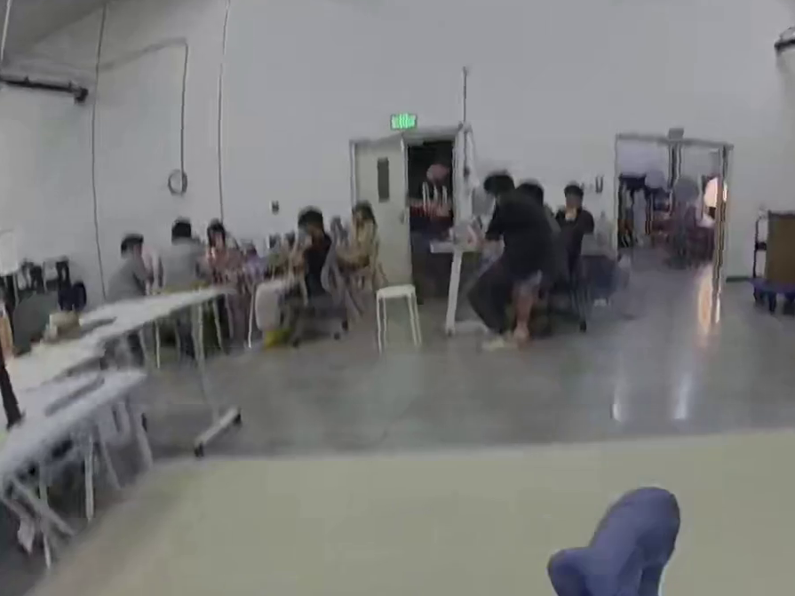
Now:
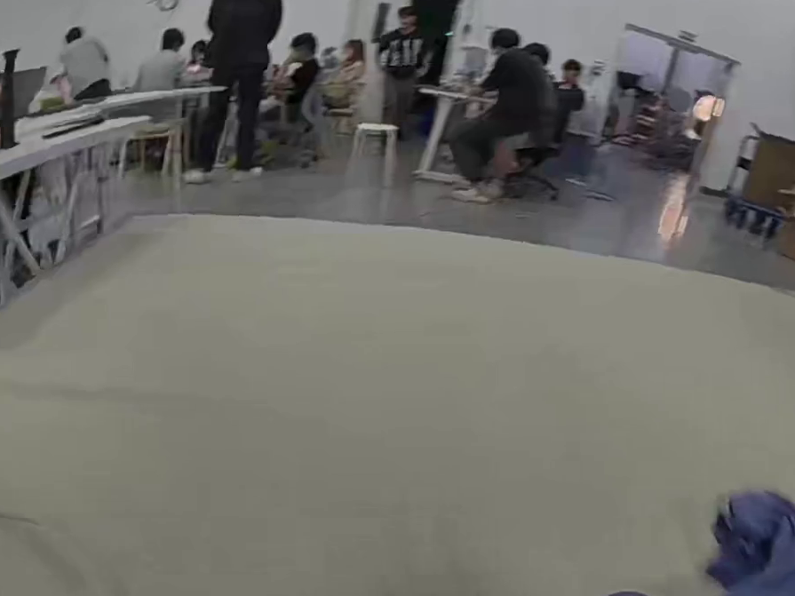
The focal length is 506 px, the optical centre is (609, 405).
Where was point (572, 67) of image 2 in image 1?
[573, 191]
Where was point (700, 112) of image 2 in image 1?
[709, 199]
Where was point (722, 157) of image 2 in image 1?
[739, 244]
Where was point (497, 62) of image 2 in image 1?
[497, 208]
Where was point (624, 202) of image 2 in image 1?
[653, 316]
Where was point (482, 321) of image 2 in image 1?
[487, 589]
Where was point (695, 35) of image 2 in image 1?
[684, 130]
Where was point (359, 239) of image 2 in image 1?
[366, 482]
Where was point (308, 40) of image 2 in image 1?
[314, 215]
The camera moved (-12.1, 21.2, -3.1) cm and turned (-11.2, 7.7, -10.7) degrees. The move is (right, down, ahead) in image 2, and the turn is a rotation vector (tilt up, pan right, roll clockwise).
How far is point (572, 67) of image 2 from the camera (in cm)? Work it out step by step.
In image 1: (573, 191)
Lens distortion: too large to triangulate
Estimated depth ~ 448.7 cm
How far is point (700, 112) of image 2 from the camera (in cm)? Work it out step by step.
In image 1: (709, 199)
Lens distortion: too large to triangulate
Estimated depth ~ 642.3 cm
